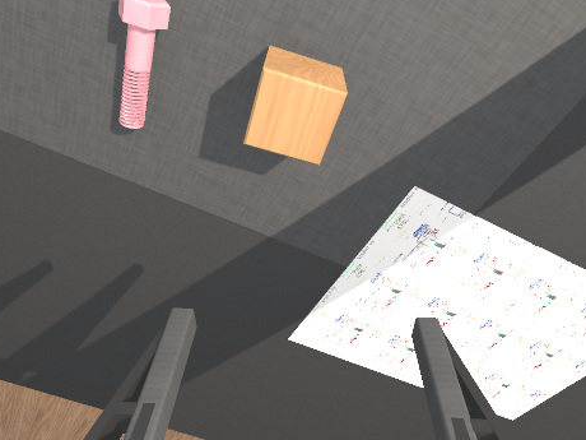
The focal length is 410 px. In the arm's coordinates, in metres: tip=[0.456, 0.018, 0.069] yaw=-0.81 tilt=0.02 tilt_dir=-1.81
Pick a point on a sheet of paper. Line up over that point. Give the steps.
Sheet of paper: pixel (478, 299)
Spot straight below the gripper: (305, 123)
Error right in the picture ≈ 0.161 m
Error up in the picture ≈ -0.191 m
Picture right, in the arm's axes = (cos(yaw), sin(yaw)) = (cos(-0.81), sin(-0.81)) = (0.689, -0.724)
Picture up, in the arm's axes = (-sin(yaw), cos(yaw)) = (0.724, 0.689)
Move = error right × picture right + error up × picture up = 0.161 × (0.689, -0.724) + (-0.191) × (0.724, 0.689) = (-0.027, -0.248) m
New position = tip + move = (0.456, 0.018) + (-0.027, -0.248) = (0.429, -0.230) m
Length of the move = √((-0.027)² + (-0.248)²) = 0.249 m
Lined up before the move (within 0.02 m)? 0.249 ≥ 0.02, so no
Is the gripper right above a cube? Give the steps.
Cube: pixel (296, 106)
Spot straight below the gripper: (305, 123)
Error right in the picture ≈ -0.006 m
Error up in the picture ≈ 0.010 m
Picture right, in the arm's axes = (cos(yaw), sin(yaw)) = (cos(-0.81), sin(-0.81)) = (0.689, -0.724)
Picture up, in the arm's axes = (-sin(yaw), cos(yaw)) = (0.724, 0.689)
Move = error right × picture right + error up × picture up = -0.006 × (0.689, -0.724) + 0.010 × (0.724, 0.689) = (0.003, 0.011) m
New position = tip + move = (0.456, 0.018) + (0.003, 0.011) = (0.459, 0.029) m
Length of the move = √(0.003² + 0.011²) = 0.011 m
Lined up (within 0.02 m)? 0.011 < 0.02, so yes
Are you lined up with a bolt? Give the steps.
Bolt: pixel (139, 50)
Spot straight below the gripper: (305, 123)
Error right in the picture ≈ -0.099 m
Error up in the picture ≈ 0.032 m
Picture right, in the arm's axes = (cos(yaw), sin(yaw)) = (cos(-0.81), sin(-0.81)) = (0.689, -0.724)
Picture up, in the arm's axes = (-sin(yaw), cos(yaw)) = (0.724, 0.689)
Move = error right × picture right + error up × picture up = -0.099 × (0.689, -0.724) + 0.032 × (0.724, 0.689) = (-0.045, 0.094) m
New position = tip + move = (0.456, 0.018) + (-0.045, 0.094) = (0.411, 0.112) m
Length of the move = √((-0.045)² + 0.094²) = 0.104 m
Lined up (within 0.02 m)? 0.104 ≥ 0.02, so no
